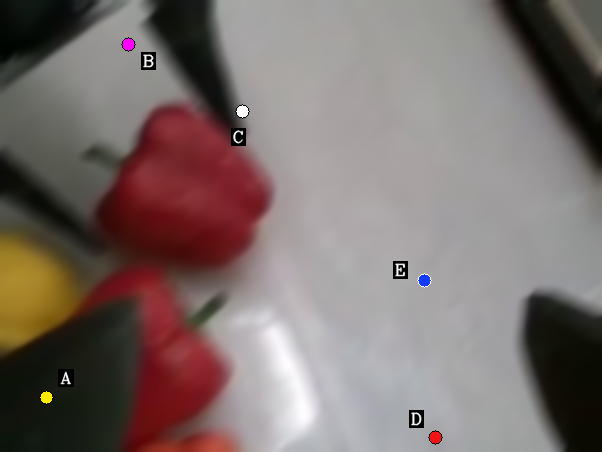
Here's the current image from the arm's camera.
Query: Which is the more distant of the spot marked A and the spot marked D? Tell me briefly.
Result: It's the spot marked D.
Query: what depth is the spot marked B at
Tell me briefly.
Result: Somewhere near 0.375 meters.
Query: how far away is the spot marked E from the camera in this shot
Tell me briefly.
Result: 0.337 meters from the camera.
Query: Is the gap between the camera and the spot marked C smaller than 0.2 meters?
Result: no
